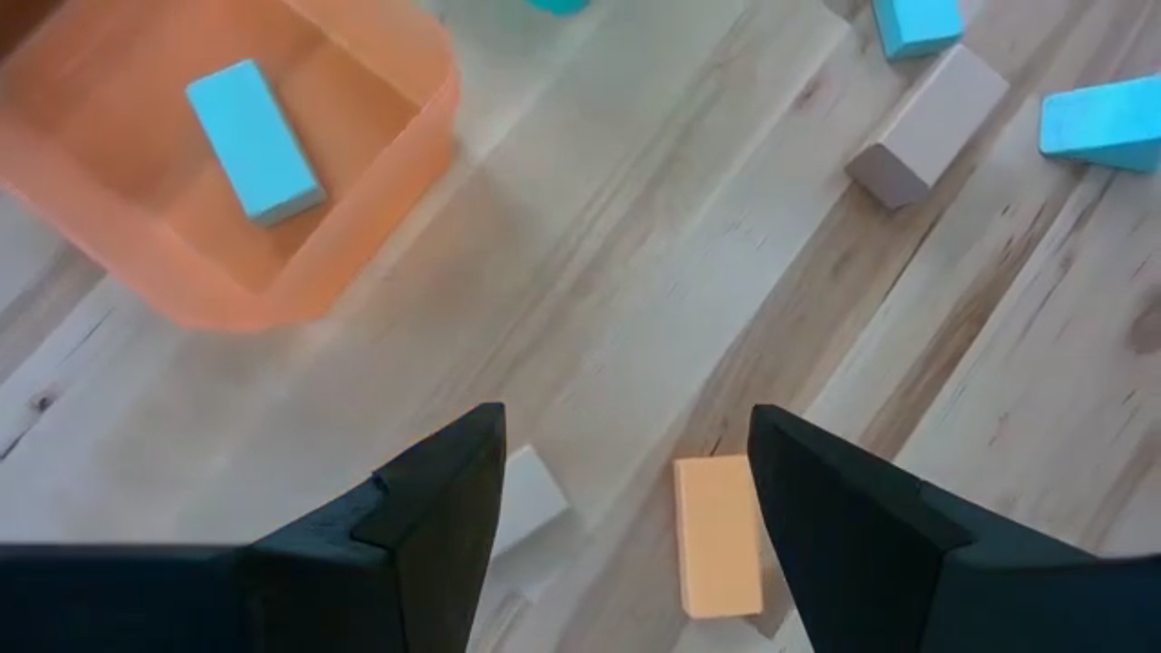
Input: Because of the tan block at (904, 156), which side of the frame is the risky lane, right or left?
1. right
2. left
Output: 1
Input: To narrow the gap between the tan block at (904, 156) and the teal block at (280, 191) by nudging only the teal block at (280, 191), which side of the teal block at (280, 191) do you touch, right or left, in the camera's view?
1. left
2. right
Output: 1
